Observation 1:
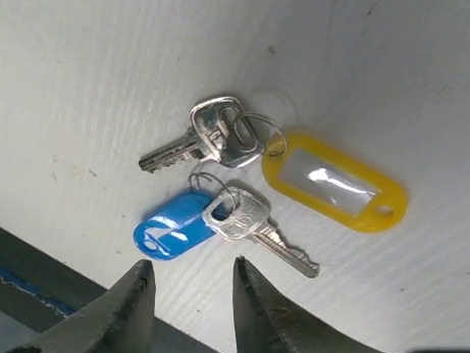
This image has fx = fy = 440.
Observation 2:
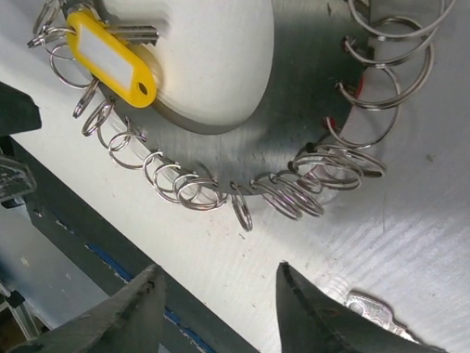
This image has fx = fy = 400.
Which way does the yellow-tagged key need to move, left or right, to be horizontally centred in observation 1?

Left.

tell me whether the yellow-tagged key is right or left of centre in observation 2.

Left.

